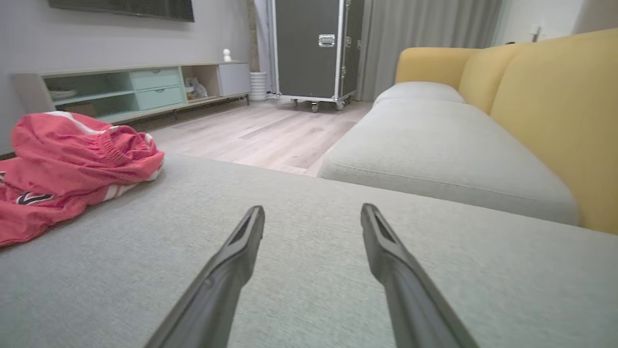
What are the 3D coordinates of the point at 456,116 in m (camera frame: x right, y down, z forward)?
(0.562, -0.292, 0.894)

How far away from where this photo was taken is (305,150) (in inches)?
62.90

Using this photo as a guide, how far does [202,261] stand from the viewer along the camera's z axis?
228mm

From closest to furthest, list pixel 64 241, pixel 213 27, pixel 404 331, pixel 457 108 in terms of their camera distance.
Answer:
pixel 404 331
pixel 64 241
pixel 457 108
pixel 213 27

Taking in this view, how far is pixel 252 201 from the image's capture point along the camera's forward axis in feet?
1.063

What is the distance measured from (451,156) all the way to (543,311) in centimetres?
42.9

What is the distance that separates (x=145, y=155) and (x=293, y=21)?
2.494 meters

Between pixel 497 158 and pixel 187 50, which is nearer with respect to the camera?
pixel 497 158

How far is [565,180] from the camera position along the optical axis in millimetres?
533

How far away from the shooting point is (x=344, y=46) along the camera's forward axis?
2.289 metres

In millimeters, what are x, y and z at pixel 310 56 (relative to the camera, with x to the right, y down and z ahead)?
(15, -1369, 2370)

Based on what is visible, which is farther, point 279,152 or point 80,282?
point 279,152

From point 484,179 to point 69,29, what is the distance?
2.525m

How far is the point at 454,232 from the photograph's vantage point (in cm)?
27.4

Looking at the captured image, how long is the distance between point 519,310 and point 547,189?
0.427 m

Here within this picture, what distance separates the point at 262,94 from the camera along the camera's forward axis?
317.2 cm

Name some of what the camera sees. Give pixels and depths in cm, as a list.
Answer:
- yellow-backed sofa (555, 106): 65.0 cm

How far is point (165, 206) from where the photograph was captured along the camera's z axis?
1.028 ft
